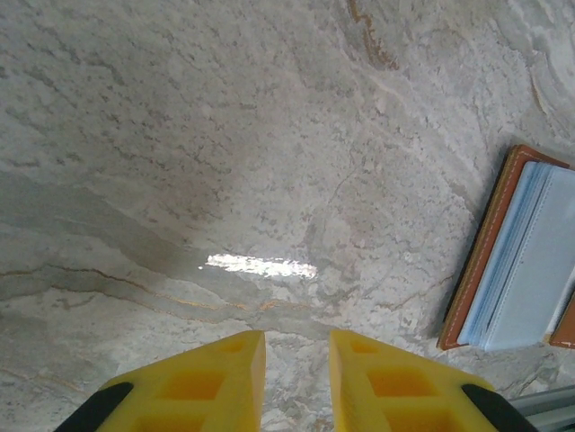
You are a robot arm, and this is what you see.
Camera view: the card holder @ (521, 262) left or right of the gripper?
right

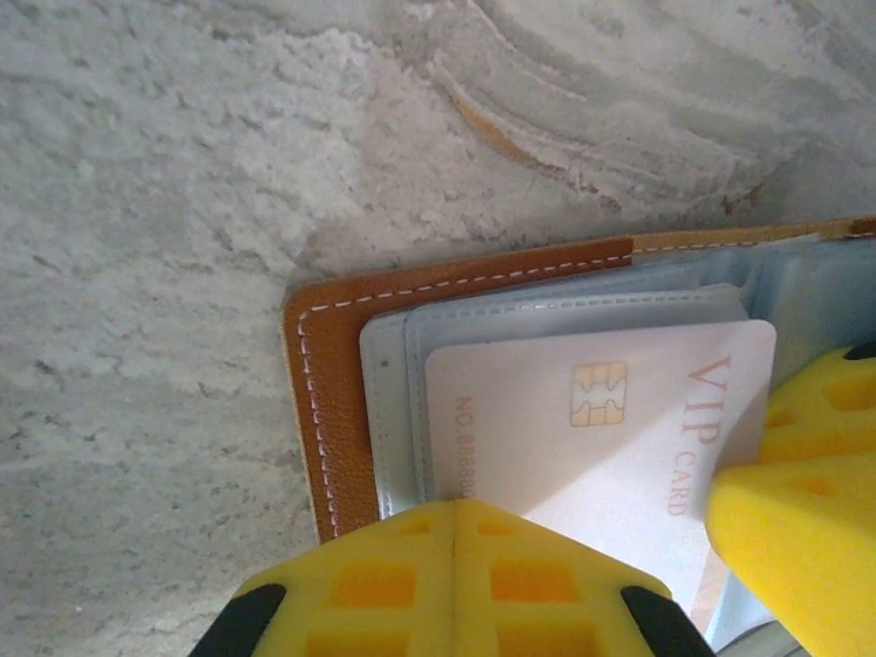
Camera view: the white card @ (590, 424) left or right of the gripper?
right

